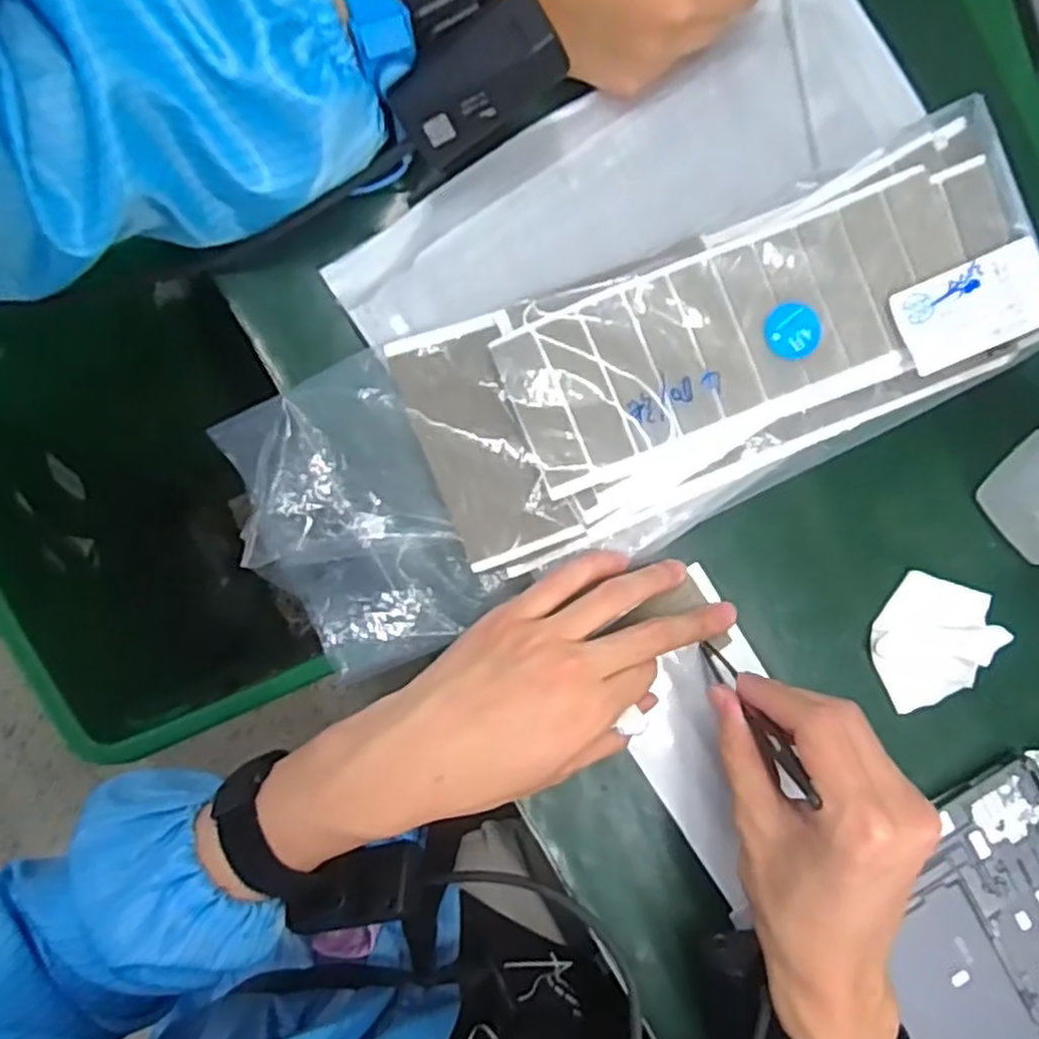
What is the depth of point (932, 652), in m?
0.390
